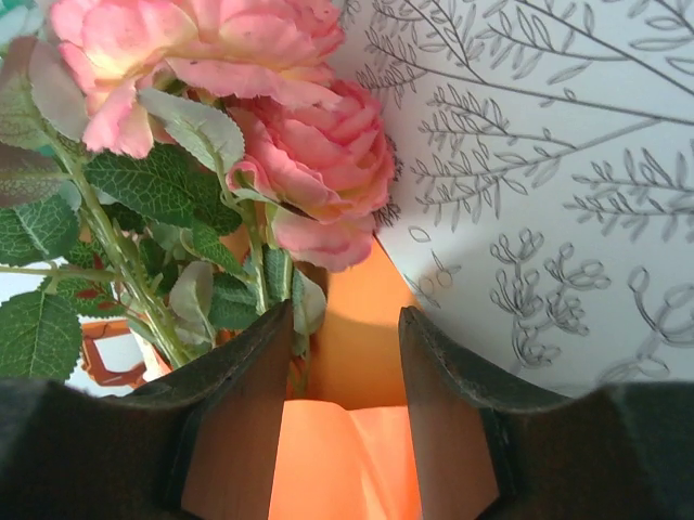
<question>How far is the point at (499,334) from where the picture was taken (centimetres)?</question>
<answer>12.4</answer>
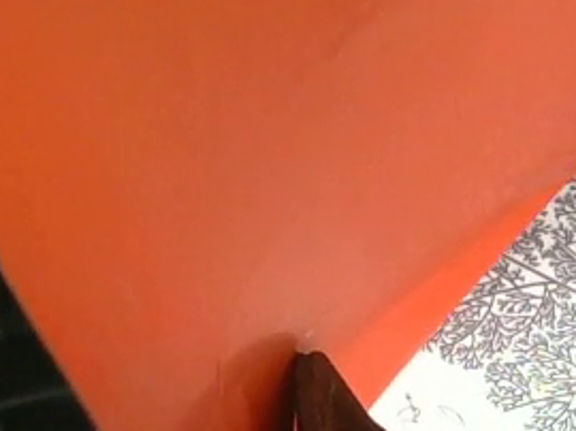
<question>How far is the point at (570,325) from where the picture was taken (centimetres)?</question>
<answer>19.0</answer>
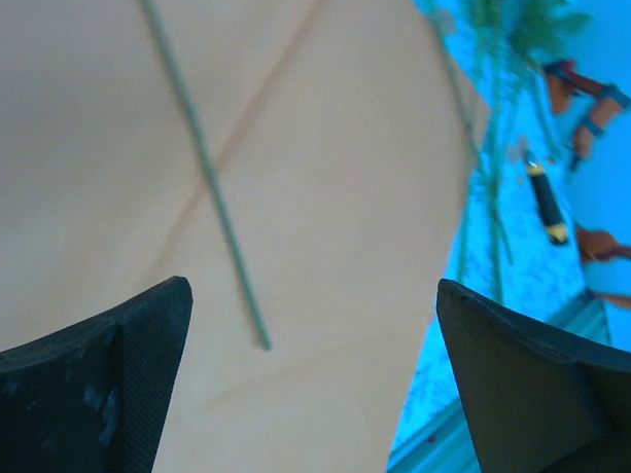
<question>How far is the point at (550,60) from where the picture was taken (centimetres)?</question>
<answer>70.3</answer>
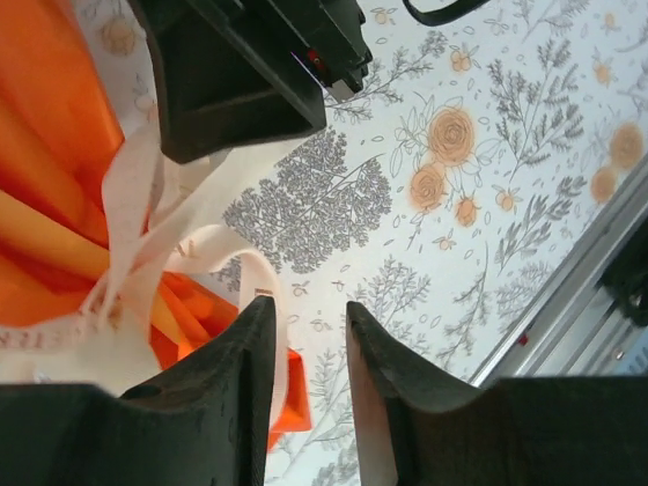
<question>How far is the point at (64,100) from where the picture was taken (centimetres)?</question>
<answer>18.0</answer>
